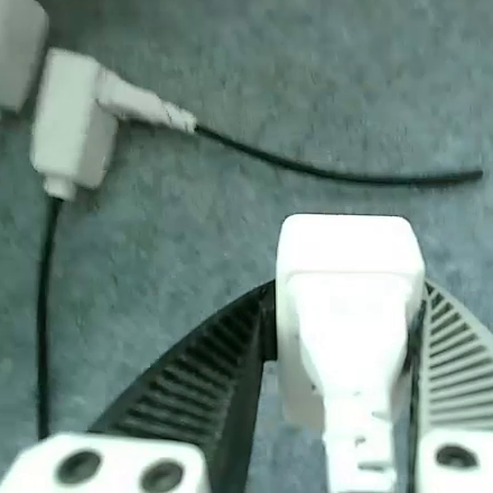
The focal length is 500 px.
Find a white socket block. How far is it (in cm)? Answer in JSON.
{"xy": [72, 131], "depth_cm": 20.7}
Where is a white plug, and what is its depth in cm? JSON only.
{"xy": [349, 271], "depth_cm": 11.1}
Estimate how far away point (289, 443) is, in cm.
21.4
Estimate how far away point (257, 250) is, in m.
0.225
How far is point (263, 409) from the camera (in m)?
0.216
